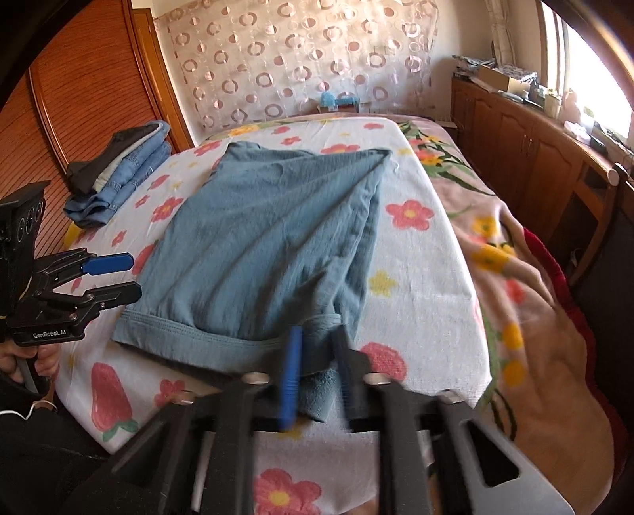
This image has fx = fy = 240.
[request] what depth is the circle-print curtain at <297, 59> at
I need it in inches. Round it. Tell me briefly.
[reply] It's roughly 56 inches from the lens.
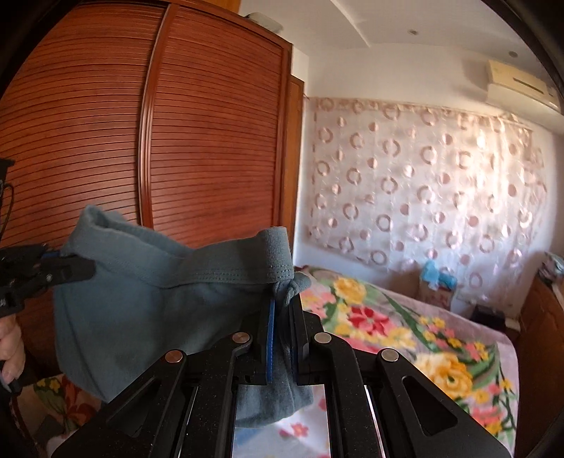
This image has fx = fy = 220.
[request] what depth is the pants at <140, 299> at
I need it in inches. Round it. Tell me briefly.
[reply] It's roughly 5 inches from the lens.
